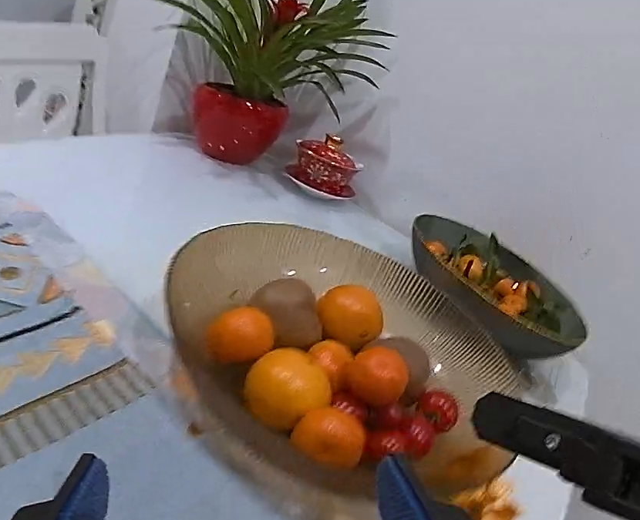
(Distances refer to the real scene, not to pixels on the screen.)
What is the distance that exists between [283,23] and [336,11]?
9.7 centimetres

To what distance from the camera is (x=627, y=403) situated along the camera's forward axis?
611 mm

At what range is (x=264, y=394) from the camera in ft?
0.92

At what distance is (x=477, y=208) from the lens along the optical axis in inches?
27.98

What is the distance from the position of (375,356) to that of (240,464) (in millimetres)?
119

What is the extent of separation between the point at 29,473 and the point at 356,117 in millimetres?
726

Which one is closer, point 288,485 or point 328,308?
point 288,485

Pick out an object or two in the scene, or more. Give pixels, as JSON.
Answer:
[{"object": "amber ribbed glass bowl", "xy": [240, 249]}]

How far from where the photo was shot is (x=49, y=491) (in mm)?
182

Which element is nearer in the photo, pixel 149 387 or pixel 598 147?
pixel 149 387

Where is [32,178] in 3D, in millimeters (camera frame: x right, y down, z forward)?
(-327, -108, 478)

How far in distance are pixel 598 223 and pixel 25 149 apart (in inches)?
31.63

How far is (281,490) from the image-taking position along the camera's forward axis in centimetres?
24.0

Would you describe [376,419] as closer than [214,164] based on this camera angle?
Yes

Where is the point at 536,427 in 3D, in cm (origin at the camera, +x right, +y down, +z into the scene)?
(7.4, 5.2, 14.1)

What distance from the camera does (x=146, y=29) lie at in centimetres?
74.0

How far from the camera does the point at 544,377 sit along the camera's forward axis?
546 millimetres

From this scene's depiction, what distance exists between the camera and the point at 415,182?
0.76m
